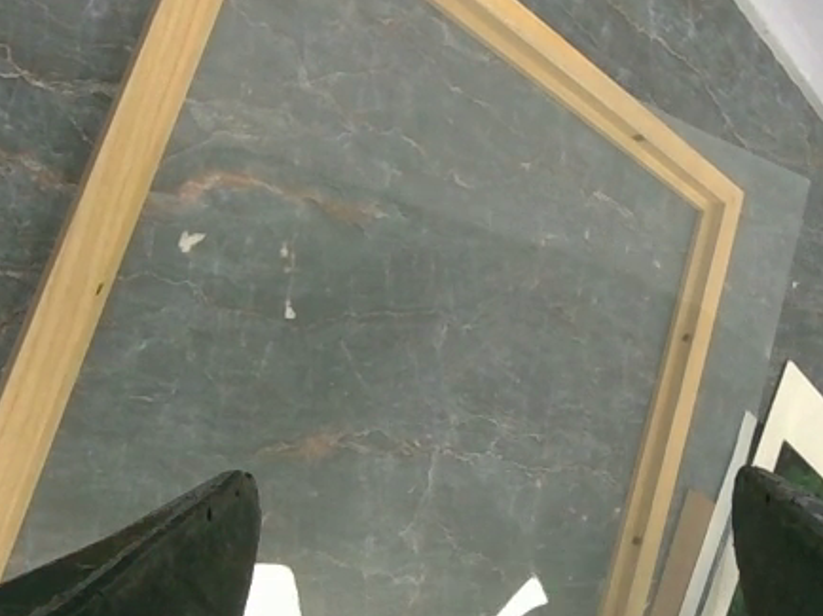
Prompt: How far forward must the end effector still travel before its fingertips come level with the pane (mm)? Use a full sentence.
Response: The approach depth from the fingertips to the pane is about 166 mm.

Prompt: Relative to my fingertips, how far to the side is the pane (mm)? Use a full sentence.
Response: In the left-right direction, the pane is displaced from the claw by 51 mm left.

